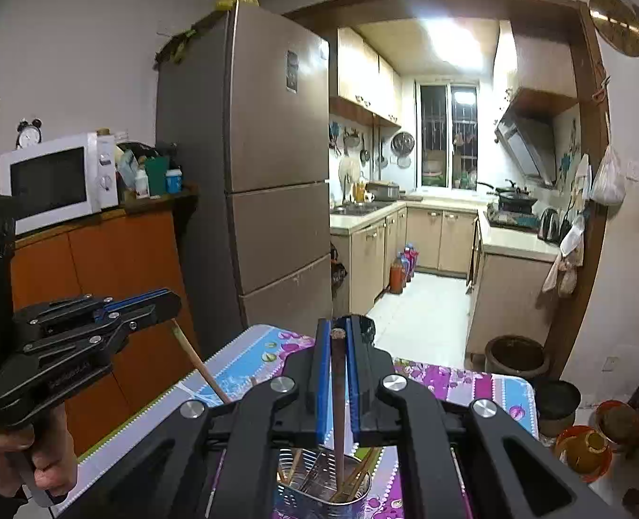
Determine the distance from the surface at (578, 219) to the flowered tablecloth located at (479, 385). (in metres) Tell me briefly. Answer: 1.06 m or so.
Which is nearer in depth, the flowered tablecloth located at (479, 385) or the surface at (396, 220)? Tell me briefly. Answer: The flowered tablecloth located at (479, 385) is nearer.
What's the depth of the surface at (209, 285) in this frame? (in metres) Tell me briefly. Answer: 1.09 m or so.
